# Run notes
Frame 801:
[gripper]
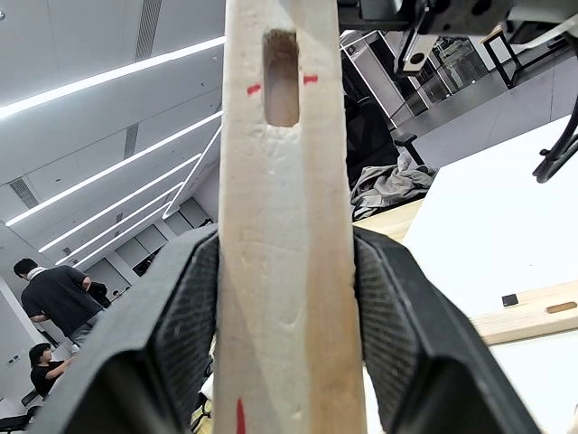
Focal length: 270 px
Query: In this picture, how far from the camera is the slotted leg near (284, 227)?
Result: About 3 in
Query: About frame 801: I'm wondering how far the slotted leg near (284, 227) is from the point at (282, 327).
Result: About 1 in
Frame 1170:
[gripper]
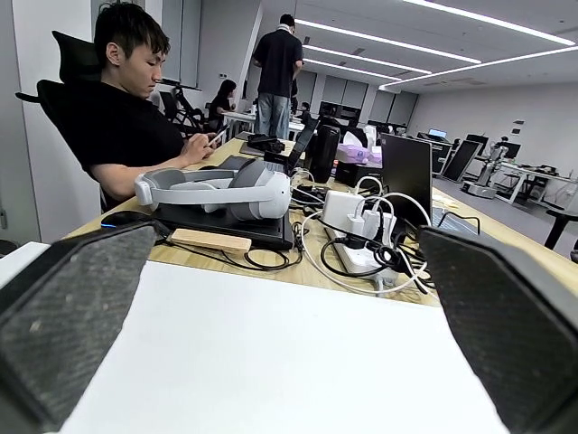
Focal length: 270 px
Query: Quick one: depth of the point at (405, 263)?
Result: About 18 in
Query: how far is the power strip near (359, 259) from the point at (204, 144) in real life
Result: About 30 in
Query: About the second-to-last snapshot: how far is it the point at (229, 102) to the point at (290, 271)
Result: About 2 in
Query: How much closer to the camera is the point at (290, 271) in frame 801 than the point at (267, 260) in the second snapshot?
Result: 15 in
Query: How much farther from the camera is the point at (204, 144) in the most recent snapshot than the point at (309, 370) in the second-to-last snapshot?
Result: 36 in
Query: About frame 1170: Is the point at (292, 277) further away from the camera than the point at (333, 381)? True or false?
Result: True
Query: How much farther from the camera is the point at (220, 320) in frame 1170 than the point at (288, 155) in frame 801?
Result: 9 in
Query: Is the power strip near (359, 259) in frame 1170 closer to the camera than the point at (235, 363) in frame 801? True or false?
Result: False
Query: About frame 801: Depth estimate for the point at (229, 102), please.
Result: About 3 in
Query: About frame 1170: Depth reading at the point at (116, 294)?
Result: About 3 in
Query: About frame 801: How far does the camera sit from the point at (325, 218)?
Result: About 3 in
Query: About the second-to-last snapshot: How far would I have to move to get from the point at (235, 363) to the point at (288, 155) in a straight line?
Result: About 2 in
